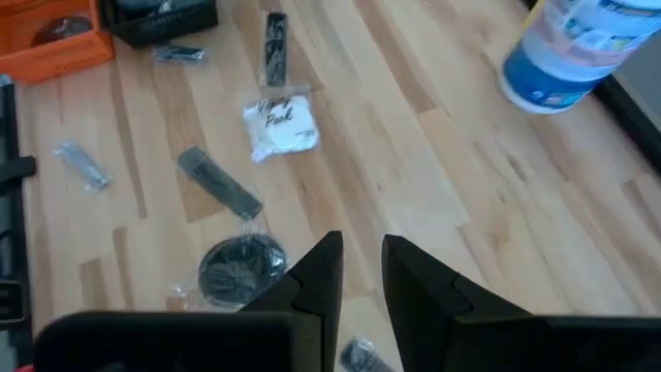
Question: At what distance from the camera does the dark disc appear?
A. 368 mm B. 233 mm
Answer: A

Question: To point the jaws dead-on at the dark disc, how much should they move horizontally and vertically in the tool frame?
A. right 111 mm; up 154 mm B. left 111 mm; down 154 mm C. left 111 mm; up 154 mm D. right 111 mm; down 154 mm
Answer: B

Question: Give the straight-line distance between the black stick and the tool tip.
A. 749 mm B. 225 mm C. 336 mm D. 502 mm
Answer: C

